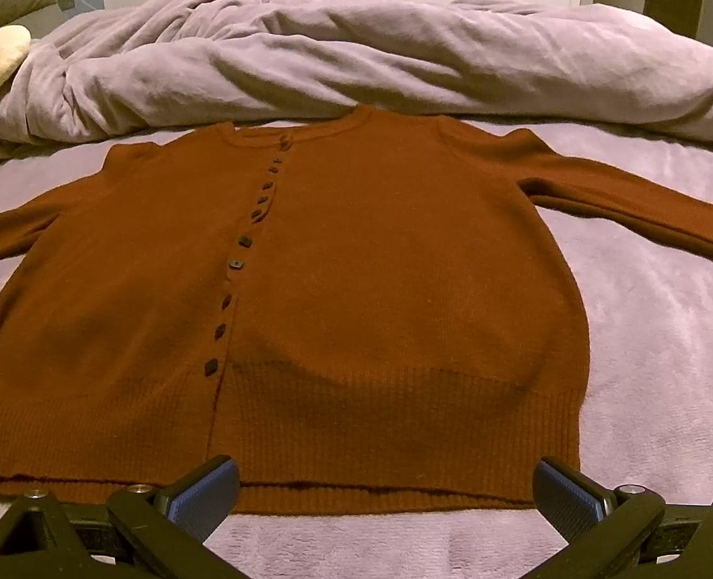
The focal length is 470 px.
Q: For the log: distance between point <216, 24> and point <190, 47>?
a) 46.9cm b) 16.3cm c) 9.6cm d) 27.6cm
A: d
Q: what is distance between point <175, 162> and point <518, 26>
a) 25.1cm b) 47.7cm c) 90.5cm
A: b
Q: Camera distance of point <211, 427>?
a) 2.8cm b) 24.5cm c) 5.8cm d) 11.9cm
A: b
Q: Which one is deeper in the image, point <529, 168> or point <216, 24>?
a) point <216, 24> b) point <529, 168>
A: a
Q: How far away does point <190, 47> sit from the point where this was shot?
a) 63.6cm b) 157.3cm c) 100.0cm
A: a
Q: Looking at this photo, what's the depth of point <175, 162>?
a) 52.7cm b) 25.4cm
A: a
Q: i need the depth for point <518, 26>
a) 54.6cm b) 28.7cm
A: a
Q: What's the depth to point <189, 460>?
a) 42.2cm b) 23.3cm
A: b
